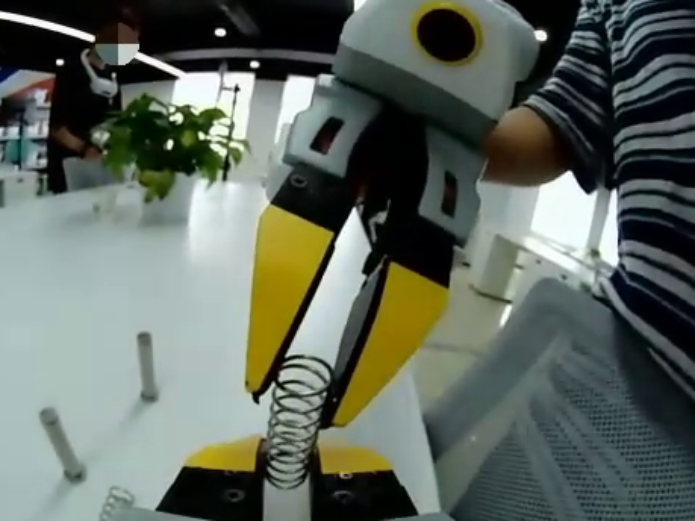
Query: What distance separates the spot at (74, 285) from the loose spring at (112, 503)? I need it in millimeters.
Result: 332 mm
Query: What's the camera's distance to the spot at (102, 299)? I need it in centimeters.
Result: 30.3 cm
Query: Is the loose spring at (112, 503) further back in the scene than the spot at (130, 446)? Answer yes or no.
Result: No
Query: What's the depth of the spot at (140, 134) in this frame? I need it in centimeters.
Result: 61.5 cm
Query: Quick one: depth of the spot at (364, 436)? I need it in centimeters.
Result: 22.1 cm
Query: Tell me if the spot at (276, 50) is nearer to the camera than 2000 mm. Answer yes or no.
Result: No
